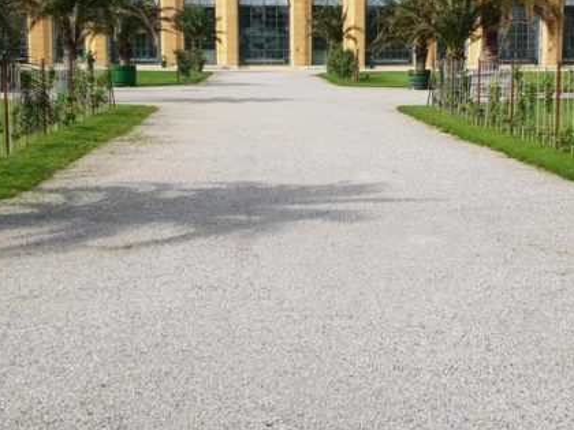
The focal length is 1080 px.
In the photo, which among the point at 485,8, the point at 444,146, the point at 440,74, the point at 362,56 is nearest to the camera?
the point at 444,146

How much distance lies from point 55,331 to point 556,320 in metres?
3.00

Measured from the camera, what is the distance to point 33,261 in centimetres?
839

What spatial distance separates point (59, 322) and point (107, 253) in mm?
2162

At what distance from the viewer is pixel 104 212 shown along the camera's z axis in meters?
10.7

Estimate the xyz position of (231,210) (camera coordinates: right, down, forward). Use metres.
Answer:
(-0.55, -0.05, 10.77)

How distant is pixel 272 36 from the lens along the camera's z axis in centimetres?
6079

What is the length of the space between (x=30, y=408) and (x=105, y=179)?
27.2ft

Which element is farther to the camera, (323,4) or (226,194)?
(323,4)

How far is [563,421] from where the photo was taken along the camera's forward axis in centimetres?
479

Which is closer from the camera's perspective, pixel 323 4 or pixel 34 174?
pixel 34 174

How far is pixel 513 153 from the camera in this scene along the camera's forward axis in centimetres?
1582

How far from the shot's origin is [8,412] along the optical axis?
4.98m

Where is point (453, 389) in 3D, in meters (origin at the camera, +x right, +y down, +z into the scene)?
(0.80, 0.84, 5.23)

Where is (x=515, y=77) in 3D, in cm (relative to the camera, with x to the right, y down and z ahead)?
(416, -251, 1938)

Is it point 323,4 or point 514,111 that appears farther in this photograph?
point 323,4

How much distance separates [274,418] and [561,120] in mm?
14404

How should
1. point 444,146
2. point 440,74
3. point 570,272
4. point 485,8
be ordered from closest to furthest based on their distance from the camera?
point 570,272 → point 444,146 → point 440,74 → point 485,8

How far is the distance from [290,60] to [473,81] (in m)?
38.8

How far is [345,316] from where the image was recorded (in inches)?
264

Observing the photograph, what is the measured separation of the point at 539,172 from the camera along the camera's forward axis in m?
13.9

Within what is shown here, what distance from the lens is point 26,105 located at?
17248 millimetres

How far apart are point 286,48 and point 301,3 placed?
2.83 meters
